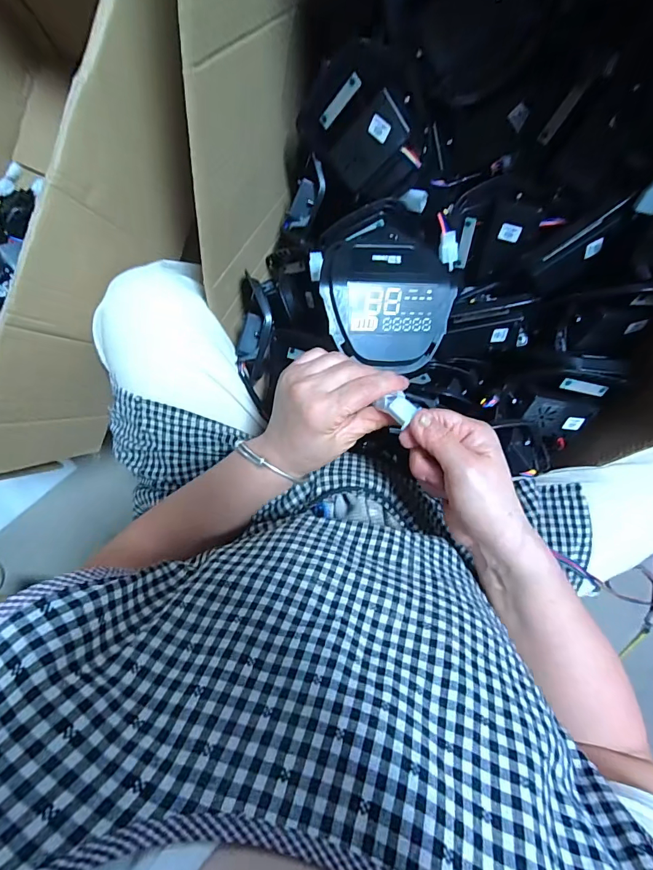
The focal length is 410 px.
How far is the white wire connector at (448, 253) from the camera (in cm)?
45.5
